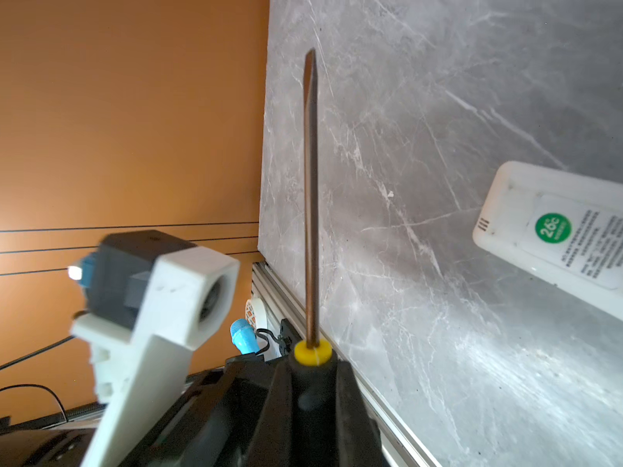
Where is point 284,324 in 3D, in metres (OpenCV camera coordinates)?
(-0.049, 0.157, 0.491)

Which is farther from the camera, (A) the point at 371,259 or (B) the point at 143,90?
(B) the point at 143,90

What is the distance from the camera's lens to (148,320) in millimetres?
91

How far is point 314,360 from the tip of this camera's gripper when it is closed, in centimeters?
1.2

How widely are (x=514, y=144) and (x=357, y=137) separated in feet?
0.526

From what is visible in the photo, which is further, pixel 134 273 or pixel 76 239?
pixel 76 239

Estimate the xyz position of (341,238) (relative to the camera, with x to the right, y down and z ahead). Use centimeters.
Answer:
(3.8, 0.6, 33.3)

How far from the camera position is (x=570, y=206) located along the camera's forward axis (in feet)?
0.425

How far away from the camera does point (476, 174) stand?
185mm

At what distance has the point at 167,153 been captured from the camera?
0.527m

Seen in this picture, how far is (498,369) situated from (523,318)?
40mm

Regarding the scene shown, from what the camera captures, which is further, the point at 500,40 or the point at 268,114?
the point at 268,114

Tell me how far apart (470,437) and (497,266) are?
0.125 m

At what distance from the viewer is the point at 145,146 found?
507 millimetres

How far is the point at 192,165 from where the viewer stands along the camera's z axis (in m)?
0.553

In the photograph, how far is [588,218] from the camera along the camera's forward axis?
0.407 feet

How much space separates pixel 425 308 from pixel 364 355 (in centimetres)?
11.0

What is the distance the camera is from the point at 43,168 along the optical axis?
452 millimetres

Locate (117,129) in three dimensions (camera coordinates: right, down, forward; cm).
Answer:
(-35.7, -18.1, 48.1)

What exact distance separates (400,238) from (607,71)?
0.159 meters

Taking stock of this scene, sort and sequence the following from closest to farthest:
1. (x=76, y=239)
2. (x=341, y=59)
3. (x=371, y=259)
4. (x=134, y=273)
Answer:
(x=134, y=273) → (x=371, y=259) → (x=341, y=59) → (x=76, y=239)

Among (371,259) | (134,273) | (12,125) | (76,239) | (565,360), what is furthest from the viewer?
(76,239)

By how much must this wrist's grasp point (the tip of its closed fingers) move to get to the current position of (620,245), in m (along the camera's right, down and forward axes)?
(0.138, -0.043, 0.020)

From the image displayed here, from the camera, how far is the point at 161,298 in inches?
3.58

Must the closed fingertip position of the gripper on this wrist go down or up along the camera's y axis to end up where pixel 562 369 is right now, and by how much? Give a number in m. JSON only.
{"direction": "down", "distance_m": 0.025}

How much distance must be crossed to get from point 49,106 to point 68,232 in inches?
8.12

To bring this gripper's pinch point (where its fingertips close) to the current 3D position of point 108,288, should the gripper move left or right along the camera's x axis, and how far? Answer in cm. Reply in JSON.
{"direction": "left", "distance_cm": 7.1}
